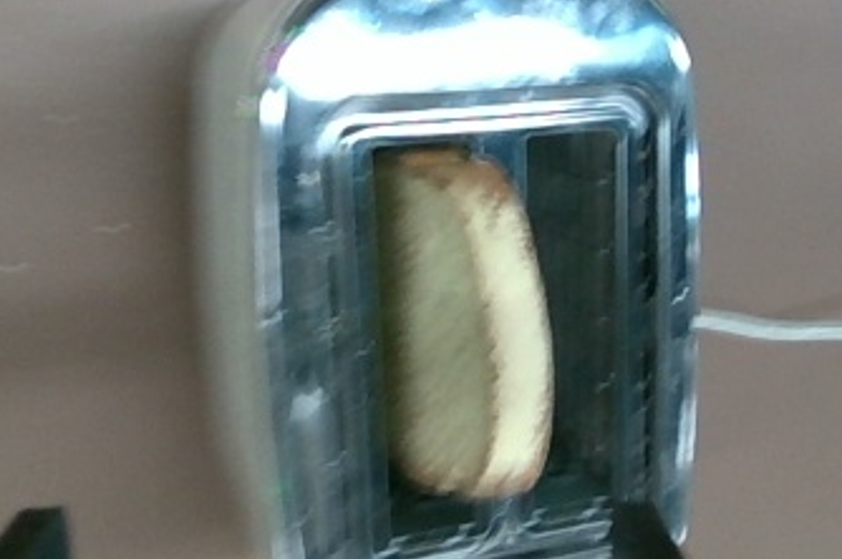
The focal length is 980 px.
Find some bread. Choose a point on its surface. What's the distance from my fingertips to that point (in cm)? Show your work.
Where the fingertips would meet: pixel (339, 527), depth ≈ 16.4 cm
Bread: pixel (467, 376), depth ≈ 28.5 cm
Ahead = object depth - fingertip depth = 28.5 - 16.4 = 12.1 cm
Right of the fingertips ≈ 2.9 cm
Down from the fingertips ≈ 0.0 cm
Total distance = √(ahead² + right² + down²) = √(12.1² + 2.9² + 0.0²) = 12.4 cm
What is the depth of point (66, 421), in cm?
46.1
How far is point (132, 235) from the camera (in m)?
0.460
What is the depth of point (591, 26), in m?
0.316
